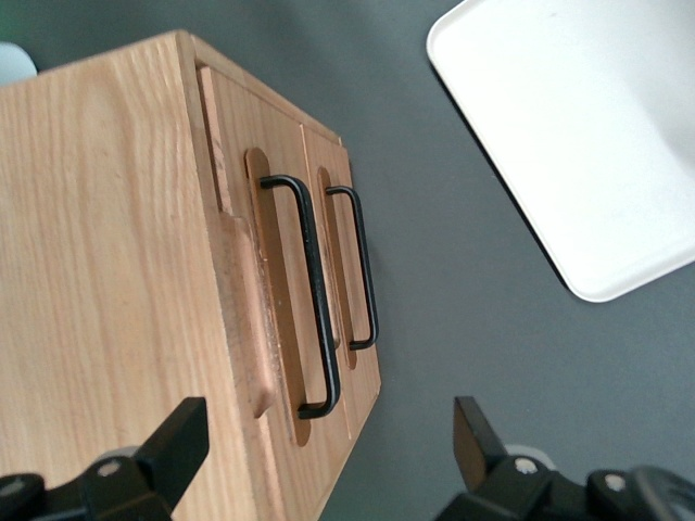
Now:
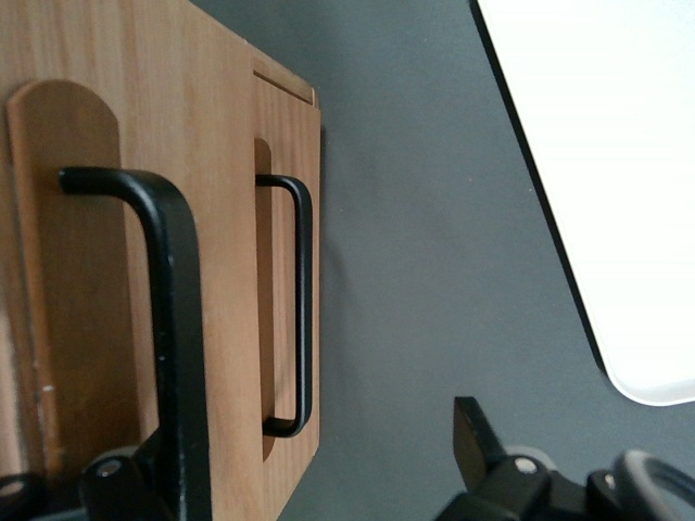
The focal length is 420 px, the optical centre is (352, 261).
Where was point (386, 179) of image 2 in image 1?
[396, 187]
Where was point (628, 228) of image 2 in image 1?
[559, 189]
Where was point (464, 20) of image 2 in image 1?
[429, 79]
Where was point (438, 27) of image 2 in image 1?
[413, 86]
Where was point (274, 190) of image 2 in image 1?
[334, 196]
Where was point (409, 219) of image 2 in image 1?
[417, 211]
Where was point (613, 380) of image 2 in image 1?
[575, 292]
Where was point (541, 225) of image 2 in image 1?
[504, 198]
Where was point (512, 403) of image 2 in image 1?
[511, 325]
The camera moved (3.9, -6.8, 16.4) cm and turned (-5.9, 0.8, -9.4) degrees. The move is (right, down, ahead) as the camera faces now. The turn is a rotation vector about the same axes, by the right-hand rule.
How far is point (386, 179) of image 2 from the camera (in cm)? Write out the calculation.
In image 1: (396, 187)
Lens distortion: small
With the camera's turn undone = (396, 187) rotated by (5.9, -0.8, 9.4) degrees = (406, 150)
Disparity in y = 150 - 179 = -29 px
Pixels from centre = 150 - 261 = -111 px
Depth = (focal length * move down - pixels from centre * move ahead) / disparity = (420 * (-6.8) - (-111) * 16.4) / (-29) = (-2856 - (-1820.4)) / (-29) = -1035.6 / (-29) = 35.7 cm
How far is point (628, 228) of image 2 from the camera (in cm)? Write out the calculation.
In image 1: (559, 189)
Lens distortion: small
With the camera's turn undone = (559, 189) rotated by (5.9, -0.8, 9.4) degrees = (568, 180)
Disparity in x = 568 - 628 = -60 px
Pixels from centre = 568 - 352 = 216 px
Depth = (focal length * move right - pixels from centre * move ahead) / disparity = (420 * 3.9 - 216 * 16.4) / (-60) = (1638 - 3542.4) / (-60) = -1904.4 / (-60) = 31.7 cm
